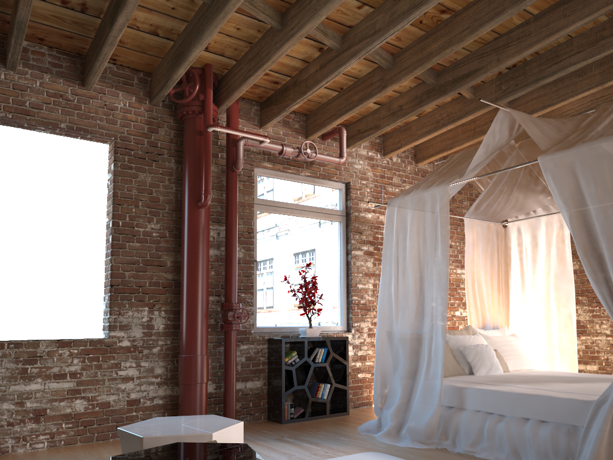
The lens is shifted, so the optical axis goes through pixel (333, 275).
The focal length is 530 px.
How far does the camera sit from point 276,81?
526 cm

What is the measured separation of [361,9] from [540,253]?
3.11m

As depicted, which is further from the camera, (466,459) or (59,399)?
(59,399)

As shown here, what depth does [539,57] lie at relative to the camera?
498 cm

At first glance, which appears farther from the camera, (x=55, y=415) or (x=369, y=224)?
(x=369, y=224)

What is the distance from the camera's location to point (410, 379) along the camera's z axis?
177 inches

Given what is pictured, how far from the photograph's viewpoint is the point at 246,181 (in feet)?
18.2

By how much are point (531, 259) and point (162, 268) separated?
3.83 meters

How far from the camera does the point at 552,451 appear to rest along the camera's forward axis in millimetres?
3413

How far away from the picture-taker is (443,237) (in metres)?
4.30

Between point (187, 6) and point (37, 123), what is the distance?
1.63 m

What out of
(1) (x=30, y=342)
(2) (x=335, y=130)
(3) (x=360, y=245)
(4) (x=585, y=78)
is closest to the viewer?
(1) (x=30, y=342)

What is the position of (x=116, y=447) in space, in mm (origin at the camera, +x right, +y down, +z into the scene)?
(-1769, 1406, 4333)

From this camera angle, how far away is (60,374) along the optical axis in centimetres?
438

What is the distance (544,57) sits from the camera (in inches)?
194

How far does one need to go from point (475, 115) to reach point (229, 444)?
4593mm

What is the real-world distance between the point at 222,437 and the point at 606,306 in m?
2.43

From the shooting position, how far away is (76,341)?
4473mm

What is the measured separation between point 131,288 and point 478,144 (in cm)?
471

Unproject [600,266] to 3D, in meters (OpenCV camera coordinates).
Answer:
(1.71, -0.06, 3.38)

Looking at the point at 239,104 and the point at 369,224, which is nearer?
the point at 239,104

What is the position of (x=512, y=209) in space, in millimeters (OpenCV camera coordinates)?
(1912, -706, 5619)

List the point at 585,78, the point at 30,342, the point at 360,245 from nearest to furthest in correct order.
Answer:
the point at 30,342, the point at 585,78, the point at 360,245
